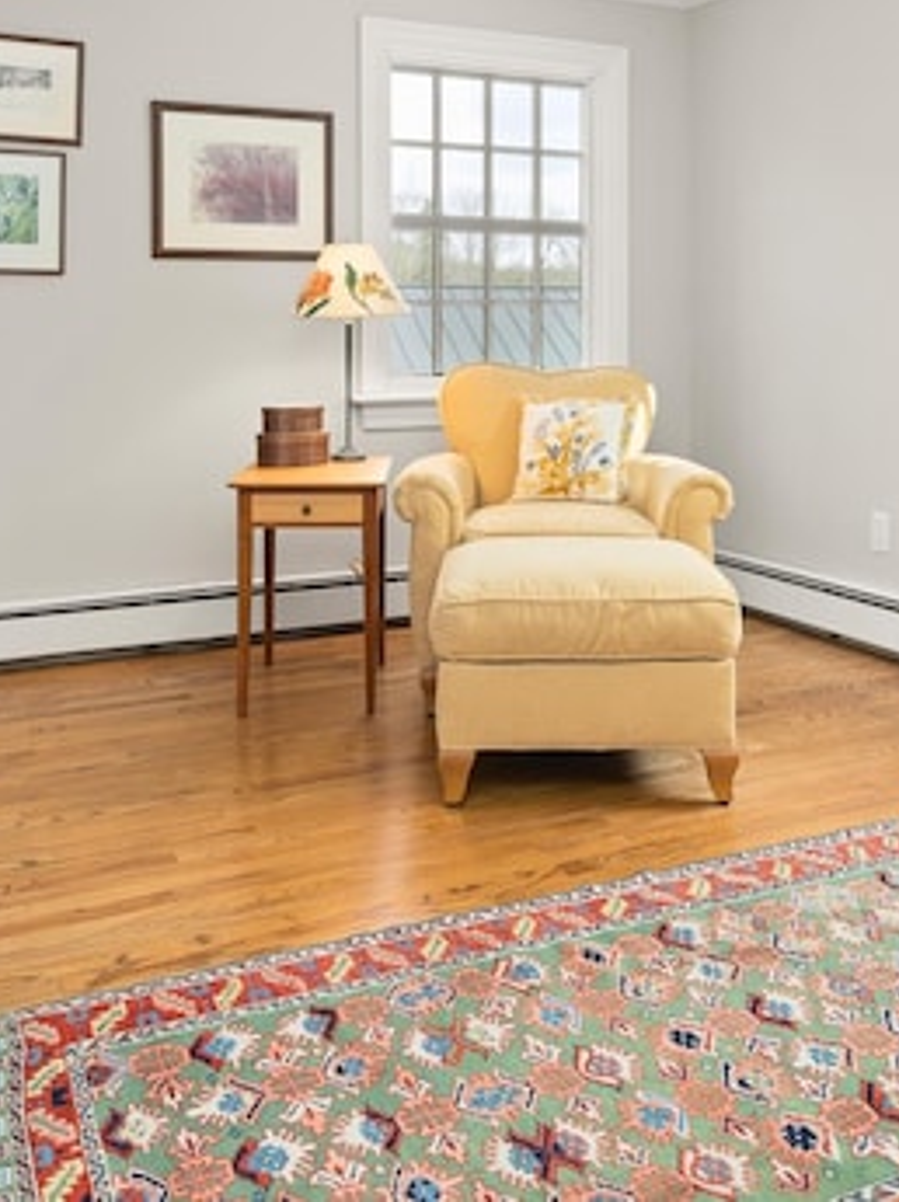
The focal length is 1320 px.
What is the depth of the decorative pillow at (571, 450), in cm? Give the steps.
Edge pixels: (518, 452), (623, 452)
Real size ≈ 30.1 cm
Size in the image = 623 − 518 = 105 px
Depth = focal length × real size ÷ size in the image = 1320 × 30.1 ÷ 105 = 378.4 cm
